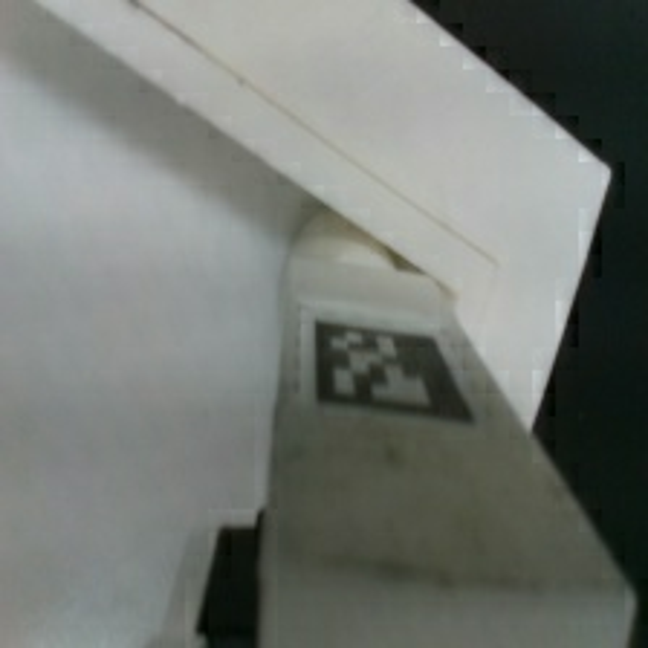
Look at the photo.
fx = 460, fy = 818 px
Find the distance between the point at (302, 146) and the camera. 9.5 centimeters
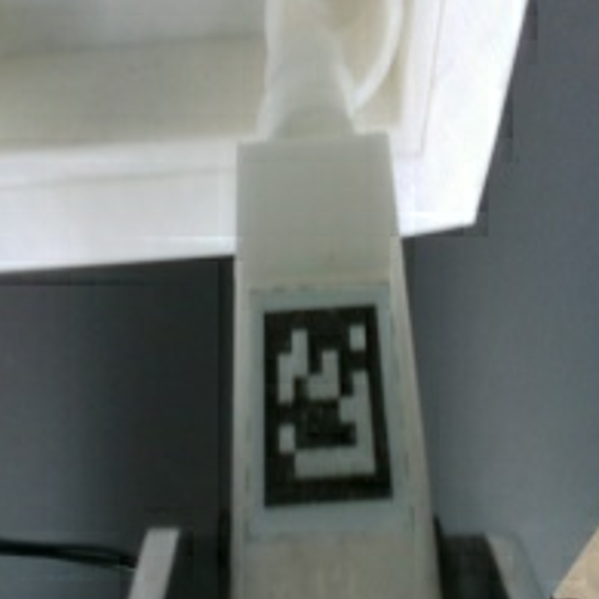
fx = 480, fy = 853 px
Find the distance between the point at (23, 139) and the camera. 13.6 centimeters
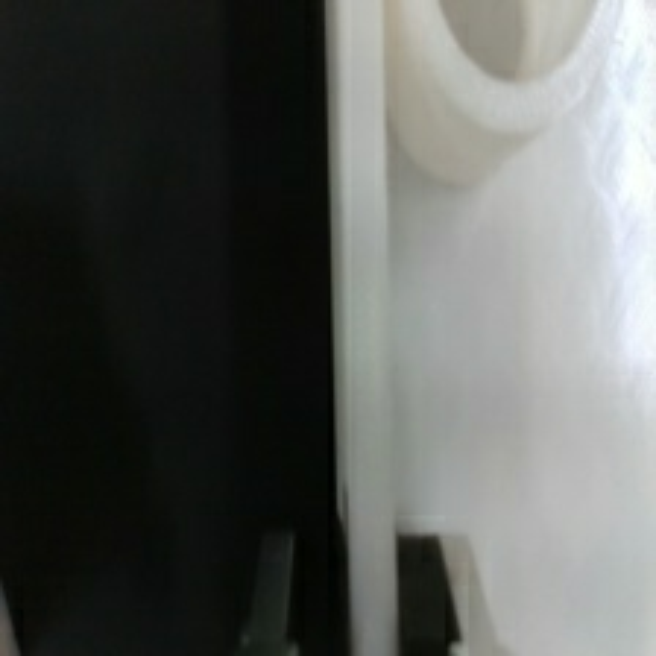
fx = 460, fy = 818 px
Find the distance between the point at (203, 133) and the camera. 9.9 centimeters
